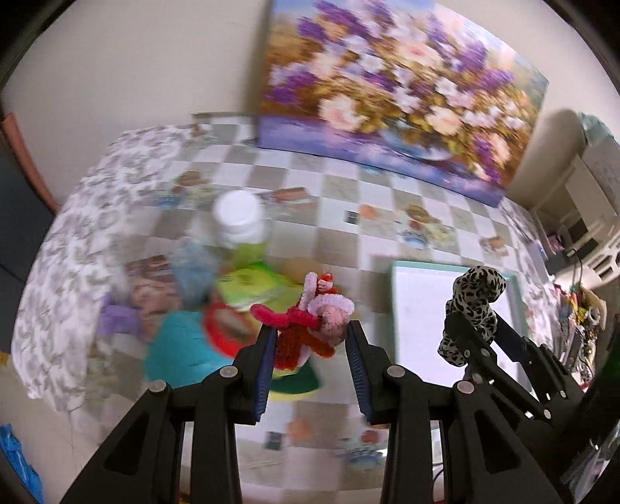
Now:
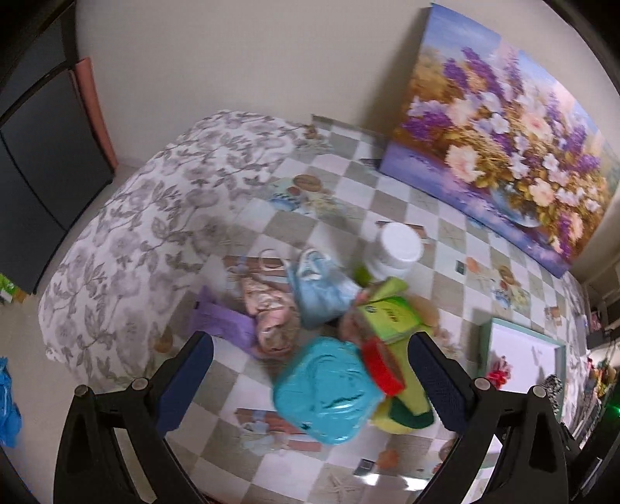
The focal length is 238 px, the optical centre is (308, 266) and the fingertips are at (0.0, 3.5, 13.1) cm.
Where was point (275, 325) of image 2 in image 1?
[152, 311]
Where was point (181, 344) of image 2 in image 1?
[106, 347]
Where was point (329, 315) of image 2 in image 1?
[200, 292]
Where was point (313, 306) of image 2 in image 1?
[187, 288]
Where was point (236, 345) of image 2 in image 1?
[134, 335]
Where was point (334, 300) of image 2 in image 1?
[201, 278]
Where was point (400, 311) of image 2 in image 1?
[259, 275]
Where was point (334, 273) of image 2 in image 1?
[201, 254]
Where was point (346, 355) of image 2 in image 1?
[191, 324]
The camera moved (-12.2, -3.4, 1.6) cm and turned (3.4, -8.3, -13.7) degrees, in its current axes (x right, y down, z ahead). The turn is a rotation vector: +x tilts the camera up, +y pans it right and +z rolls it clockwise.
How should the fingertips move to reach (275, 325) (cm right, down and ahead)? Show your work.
Match in image 1: (152, 311)
Lens distortion: too large to triangulate
Estimated depth ≈ 24.2 cm
Right of the camera ≈ -3.4 cm
Down from the camera ≈ 6.2 cm
From the fingertips = (right, down, depth) − fingertips = (-3.4, 6.2, 24.2) − (0.0, 3.5, 13.1) = (-3.4, 2.7, 11.1) cm
Between the fingers? no
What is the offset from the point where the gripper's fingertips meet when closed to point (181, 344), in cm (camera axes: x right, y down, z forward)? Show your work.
Match in image 1: (106, 347)
Lens distortion: too large to triangulate
Estimated depth ≈ 25.4 cm
Right of the camera ≈ -15.7 cm
Down from the camera ≈ 9.6 cm
From the fingertips = (right, down, depth) − fingertips = (-15.7, 9.6, 25.4) − (0.0, 3.5, 13.1) = (-15.7, 6.1, 12.3) cm
Between the fingers? no
